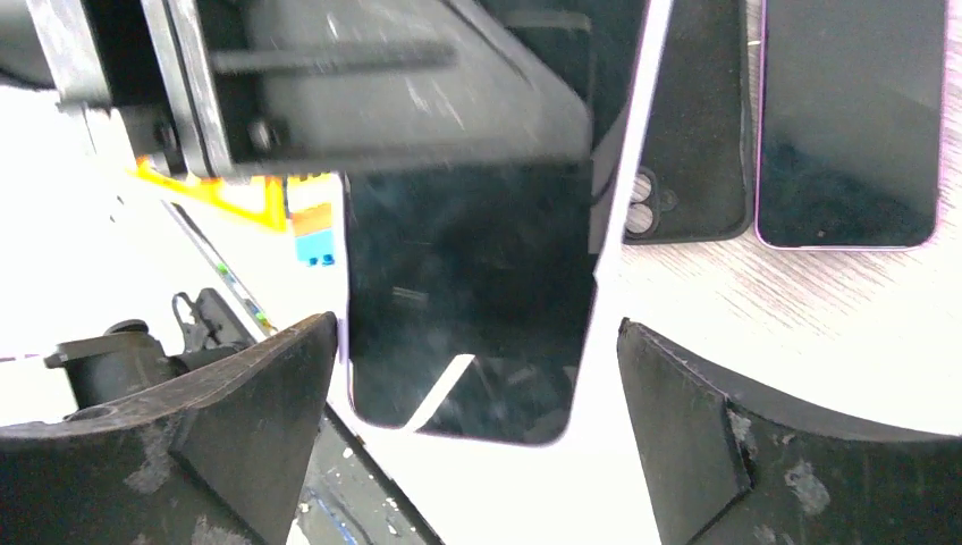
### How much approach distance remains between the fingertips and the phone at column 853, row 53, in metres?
0.144

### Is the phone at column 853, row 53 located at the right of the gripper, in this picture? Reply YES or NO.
YES

